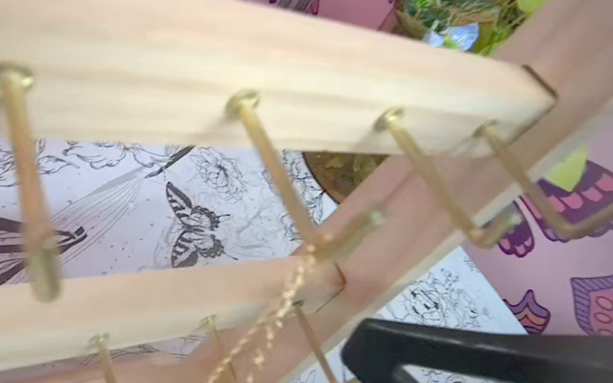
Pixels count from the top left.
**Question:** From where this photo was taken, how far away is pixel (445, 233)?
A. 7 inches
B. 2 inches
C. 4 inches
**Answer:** A

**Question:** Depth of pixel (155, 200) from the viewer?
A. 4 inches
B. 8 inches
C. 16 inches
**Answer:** C

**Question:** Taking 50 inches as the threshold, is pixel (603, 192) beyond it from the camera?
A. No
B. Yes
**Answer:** A

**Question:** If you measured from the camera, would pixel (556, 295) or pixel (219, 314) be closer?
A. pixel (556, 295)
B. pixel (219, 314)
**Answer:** B

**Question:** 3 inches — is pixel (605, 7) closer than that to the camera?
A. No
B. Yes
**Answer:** A

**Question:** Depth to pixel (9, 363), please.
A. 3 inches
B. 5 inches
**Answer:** B

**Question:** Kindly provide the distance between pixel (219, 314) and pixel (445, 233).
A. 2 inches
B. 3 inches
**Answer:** B

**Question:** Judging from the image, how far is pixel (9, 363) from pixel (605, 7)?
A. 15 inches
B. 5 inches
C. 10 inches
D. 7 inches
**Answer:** D

